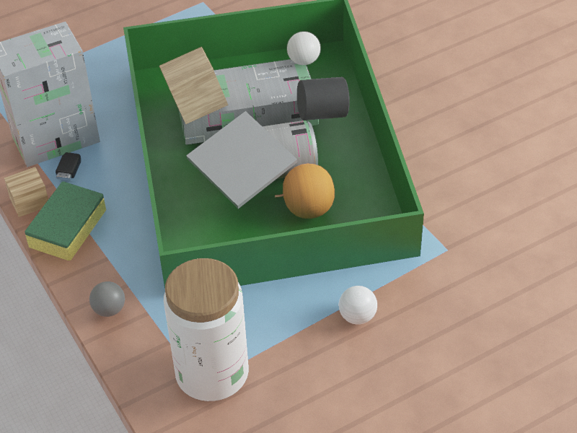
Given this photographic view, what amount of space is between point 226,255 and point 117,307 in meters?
0.13

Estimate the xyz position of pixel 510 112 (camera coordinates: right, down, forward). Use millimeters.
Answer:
(288, -135, 1613)

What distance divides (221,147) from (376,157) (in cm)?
20.7

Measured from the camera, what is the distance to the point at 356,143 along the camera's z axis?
1577 millimetres

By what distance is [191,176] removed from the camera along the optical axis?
1545 mm

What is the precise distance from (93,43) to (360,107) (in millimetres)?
393

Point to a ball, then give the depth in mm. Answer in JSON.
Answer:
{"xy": [107, 299], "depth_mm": 1378}

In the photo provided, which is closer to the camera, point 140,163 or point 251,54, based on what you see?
point 140,163

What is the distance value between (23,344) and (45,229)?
1065 millimetres

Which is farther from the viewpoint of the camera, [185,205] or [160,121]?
[160,121]

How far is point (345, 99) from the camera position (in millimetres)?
1503

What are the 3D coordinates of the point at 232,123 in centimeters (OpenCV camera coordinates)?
(-6.7, -11.2, 149.3)

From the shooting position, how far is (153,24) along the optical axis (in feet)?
5.35

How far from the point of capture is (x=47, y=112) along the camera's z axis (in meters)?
1.52

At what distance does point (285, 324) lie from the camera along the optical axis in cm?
139.2

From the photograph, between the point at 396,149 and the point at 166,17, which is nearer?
the point at 396,149

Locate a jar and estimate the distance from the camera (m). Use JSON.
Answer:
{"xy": [206, 329], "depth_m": 1.225}

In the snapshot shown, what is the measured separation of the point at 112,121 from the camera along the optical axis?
1618 millimetres

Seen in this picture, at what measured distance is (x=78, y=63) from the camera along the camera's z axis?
1489 mm
